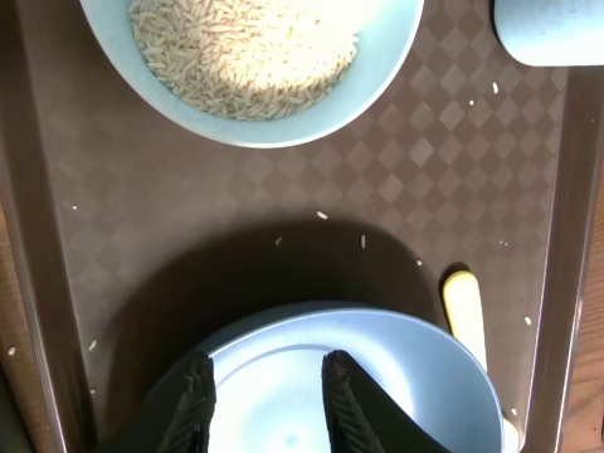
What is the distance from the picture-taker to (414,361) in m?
0.219

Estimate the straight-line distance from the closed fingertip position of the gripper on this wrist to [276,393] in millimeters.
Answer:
139

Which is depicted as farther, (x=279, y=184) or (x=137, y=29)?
(x=279, y=184)

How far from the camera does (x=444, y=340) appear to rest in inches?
7.66

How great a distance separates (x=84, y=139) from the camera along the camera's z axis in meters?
0.166

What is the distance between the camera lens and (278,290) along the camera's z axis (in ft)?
0.691

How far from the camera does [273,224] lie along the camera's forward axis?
0.202 meters

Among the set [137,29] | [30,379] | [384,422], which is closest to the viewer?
[384,422]

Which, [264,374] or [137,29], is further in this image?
[264,374]

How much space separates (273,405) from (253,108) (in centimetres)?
15.7

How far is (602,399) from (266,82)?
1.101 ft

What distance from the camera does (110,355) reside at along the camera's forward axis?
189 mm

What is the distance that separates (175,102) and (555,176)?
8.74 inches

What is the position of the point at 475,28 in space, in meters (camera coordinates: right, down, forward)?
(0.088, -0.101, 0.216)

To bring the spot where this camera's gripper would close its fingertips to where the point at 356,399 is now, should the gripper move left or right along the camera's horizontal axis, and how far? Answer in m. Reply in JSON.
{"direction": "right", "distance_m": 0.019}

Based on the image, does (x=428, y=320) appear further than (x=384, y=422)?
Yes

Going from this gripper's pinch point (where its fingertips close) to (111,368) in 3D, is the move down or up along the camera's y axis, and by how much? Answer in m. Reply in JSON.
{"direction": "down", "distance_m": 0.035}

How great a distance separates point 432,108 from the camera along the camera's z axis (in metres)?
0.218

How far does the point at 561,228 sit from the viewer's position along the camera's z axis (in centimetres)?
26.1

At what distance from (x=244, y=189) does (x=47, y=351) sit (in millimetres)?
114

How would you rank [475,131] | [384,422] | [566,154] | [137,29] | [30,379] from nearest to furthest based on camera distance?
[384,422] → [137,29] → [30,379] → [475,131] → [566,154]

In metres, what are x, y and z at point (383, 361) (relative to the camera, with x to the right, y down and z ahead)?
(0.044, 0.075, 0.230)

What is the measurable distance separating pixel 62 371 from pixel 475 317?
0.226m

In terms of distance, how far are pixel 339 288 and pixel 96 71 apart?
0.156 meters

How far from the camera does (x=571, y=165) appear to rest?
253 mm

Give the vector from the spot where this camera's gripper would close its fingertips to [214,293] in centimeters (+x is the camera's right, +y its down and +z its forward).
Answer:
(-3.4, -0.1, 10.5)

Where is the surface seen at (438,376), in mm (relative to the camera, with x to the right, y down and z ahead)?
(70, 78, 218)
